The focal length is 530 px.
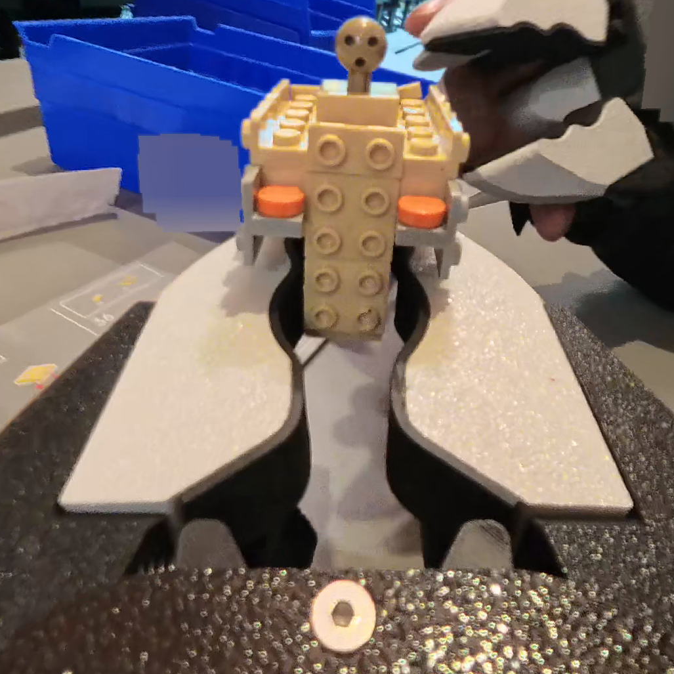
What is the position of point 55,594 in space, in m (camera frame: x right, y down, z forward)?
(-0.028, 0.025, 0.060)

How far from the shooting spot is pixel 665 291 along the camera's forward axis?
36.4cm

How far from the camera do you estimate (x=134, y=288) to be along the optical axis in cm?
29.7

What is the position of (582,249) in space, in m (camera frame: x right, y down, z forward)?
(0.225, -0.087, 0.468)

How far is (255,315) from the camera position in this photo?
91 mm

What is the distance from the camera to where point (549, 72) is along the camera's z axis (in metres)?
0.20

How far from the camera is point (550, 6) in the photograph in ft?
0.51

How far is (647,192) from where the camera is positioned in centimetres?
18.5

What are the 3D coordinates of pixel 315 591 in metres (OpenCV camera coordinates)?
(-0.002, 0.023, 0.056)

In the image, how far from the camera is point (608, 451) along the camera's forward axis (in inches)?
2.79

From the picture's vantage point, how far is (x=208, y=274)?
3.94 inches

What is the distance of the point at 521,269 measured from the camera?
1.359ft
